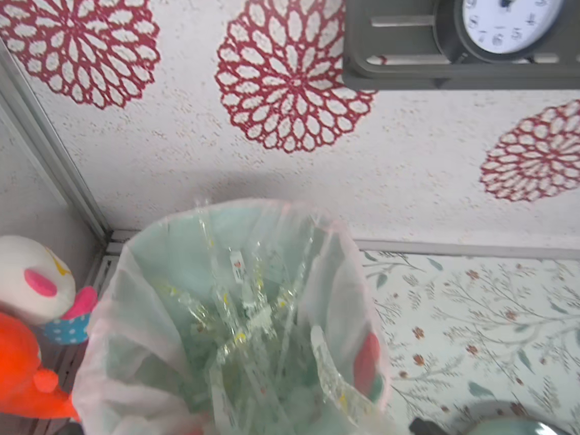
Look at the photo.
Input: How much more depth does the spot at pixel column 96, row 123 have than the spot at pixel column 361, row 303? A rough figure will do. Reply in plain English.
Output: Along the optical axis, the spot at pixel column 96, row 123 lies beyond the spot at pixel column 361, row 303 by 23 centimeters.
Input: Distance between the spot at pixel column 517, row 233 and the spot at pixel column 96, row 123 please
A rough figure will do. Reply in plain English.
Output: From the spot at pixel column 517, row 233 to the spot at pixel column 96, row 123 it is 71 centimeters.
Input: In terms of depth, which comes first from the camera: the spot at pixel column 517, row 233 or the spot at pixel column 221, row 254? Reply in plain English.
Output: Comparing the spot at pixel column 517, row 233 with the spot at pixel column 221, row 254, the nearer to the camera is the spot at pixel column 221, row 254.
Input: How far is the spot at pixel column 524, row 404 from where the picture was taken? A rough figure will do. Reply in plain English.
Output: The picture puts the spot at pixel column 524, row 404 at a depth of 47 centimeters.
Input: i need the depth for the spot at pixel column 279, row 35
A rough figure will do. Reply in plain English.
Output: The distance from the camera to the spot at pixel column 279, row 35 is 41 centimeters.
